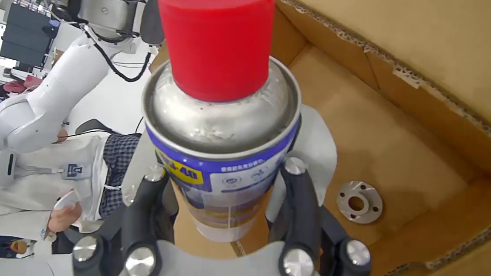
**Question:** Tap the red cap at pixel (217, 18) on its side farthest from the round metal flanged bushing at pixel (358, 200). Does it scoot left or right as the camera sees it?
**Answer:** right

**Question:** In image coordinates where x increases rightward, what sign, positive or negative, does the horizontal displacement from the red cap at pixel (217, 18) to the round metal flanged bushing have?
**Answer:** positive

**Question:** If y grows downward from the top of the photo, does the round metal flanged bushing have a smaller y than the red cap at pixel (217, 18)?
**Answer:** no

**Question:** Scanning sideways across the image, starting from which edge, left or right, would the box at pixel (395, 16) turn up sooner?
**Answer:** right

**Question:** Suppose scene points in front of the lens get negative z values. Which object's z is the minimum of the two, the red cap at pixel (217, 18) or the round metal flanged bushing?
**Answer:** the round metal flanged bushing

